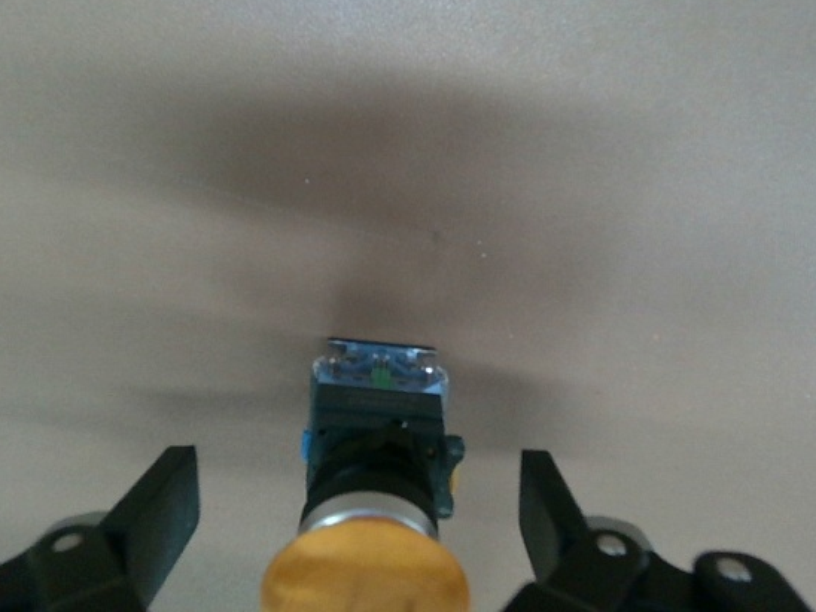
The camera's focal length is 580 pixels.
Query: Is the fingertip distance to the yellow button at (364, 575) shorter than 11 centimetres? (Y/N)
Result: Y
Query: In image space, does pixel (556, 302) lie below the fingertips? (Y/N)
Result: N
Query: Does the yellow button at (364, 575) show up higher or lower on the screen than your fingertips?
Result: lower
